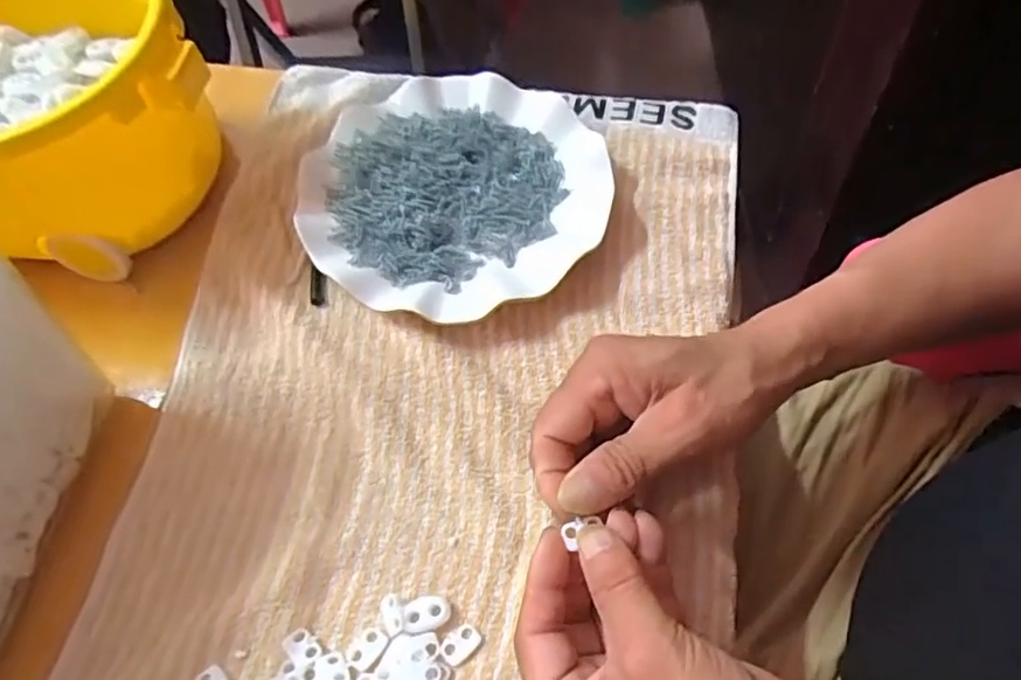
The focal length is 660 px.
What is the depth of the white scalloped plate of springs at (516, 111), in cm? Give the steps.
Edge pixels: (297, 199), (614, 199)
True size ≈ 19.1 cm
Size in the image = 614 - 297 = 317 px
Distance = focal length · true size / size in the image = 660 · 19.1 / 317 = 39.8 cm
